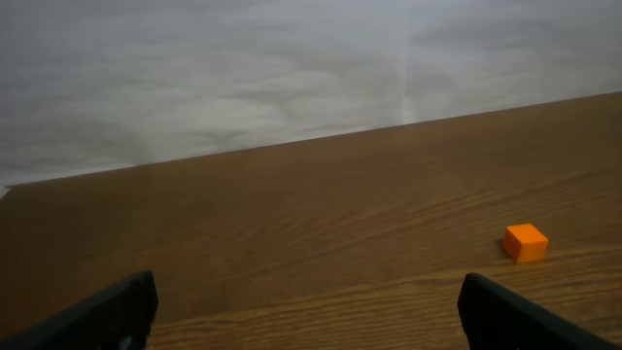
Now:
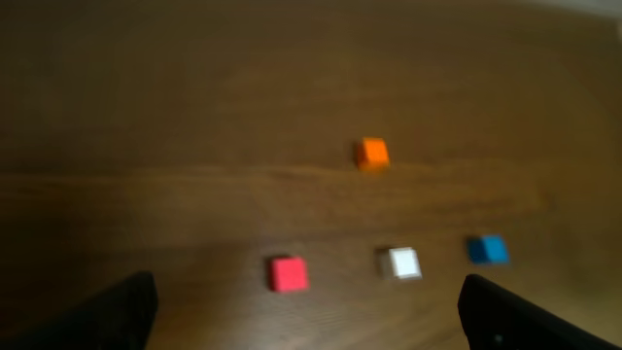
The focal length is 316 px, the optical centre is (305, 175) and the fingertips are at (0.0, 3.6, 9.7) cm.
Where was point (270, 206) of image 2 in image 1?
[430, 313]
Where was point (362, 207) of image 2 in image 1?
[546, 300]
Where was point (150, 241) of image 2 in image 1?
out of view
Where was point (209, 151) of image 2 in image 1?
[350, 274]
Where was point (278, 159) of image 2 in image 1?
[421, 269]
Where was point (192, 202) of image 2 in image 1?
[346, 321]
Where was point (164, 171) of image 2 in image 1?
[313, 298]
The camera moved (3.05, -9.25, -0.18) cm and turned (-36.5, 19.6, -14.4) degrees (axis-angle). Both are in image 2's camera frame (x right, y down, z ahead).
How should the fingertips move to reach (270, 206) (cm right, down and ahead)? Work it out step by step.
Same point in image 1: (430, 313)
Lens distortion: small
Corrected for the turn = (430, 313) rotated by (36.5, -19.6, 14.4) degrees = (300, 111)
Disparity in y = 111 - 206 = -95 px
Pixels from centre = 111 - 175 = -64 px
Depth = (focal length * move down - pixels from centre * move ahead) / disparity = (316 * (-9.25) - (-64) * (-0.18)) / (-95) = (-2923 - 11.52) / (-95) = -2934.52 / (-95) = 30.9 cm
Right of the camera = (x - centre x) * depth / focal length = (270 - 305) * 30.9 / 316 = -3.4 cm
Down from the camera = (y - centre y) * depth / focal length = (206 - 175) * 30.9 / 316 = 3.0 cm
From the fingertips = (right, down, depth) - fingertips = (-3.4, 3.0, 30.9) - (0.0, 3.6, 9.7) = (-3.4, -0.6, 21.2) cm
Would closing now pinch that exact spot? no
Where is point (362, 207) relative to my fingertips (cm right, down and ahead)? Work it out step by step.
Same point in image 1: (546, 300)
Lens distortion: small
Corrected for the turn = (546, 300) rotated by (36.5, -19.6, 14.4) degrees = (389, 121)
Disparity in y = 121 - 207 = -86 px
Pixels from centre = 121 - 175 = -54 px
Depth = (focal length * move down - pixels from centre * move ahead) / disparity = (316 * (-9.25) - (-54) * (-0.18)) / (-86) = (-2923 - 9.72) / (-86) = -2932.72 / (-86) = 34.1 cm
Right of the camera = (x - centre x) * depth / focal length = (362 - 305) * 34.1 / 316 = 6.2 cm
Down from the camera = (y - centre y) * depth / focal length = (207 - 175) * 34.1 / 316 = 3.5 cm
From the fingertips = (right, down, depth) - fingertips = (6.2, 3.5, 34.1) - (0.0, 3.6, 9.7) = (6.2, -0.1, 24.4) cm
Would closing now pinch that exact spot? no
